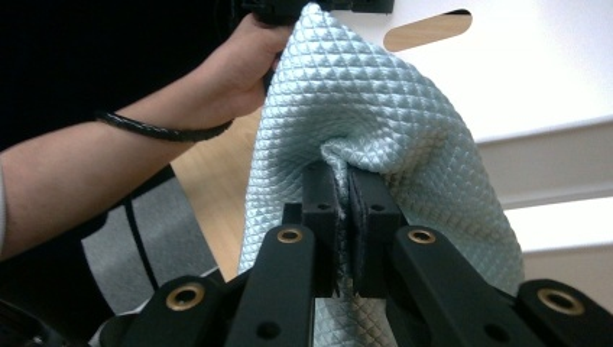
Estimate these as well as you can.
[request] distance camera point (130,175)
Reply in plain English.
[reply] The depth is 31.0 cm.
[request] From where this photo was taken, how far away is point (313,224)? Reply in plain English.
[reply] About 7.7 cm.
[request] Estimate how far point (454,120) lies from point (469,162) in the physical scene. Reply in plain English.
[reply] Roughly 1.5 cm.
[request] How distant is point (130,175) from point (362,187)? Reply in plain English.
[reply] roughly 29.3 cm
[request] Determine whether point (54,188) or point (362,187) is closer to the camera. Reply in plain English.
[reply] Point (362,187) is nearer.
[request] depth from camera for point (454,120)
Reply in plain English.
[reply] 9.4 cm or so.
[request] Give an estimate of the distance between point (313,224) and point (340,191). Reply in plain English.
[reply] I get 2.1 cm.
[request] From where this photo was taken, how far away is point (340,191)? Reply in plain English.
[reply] It's about 9.5 cm away.
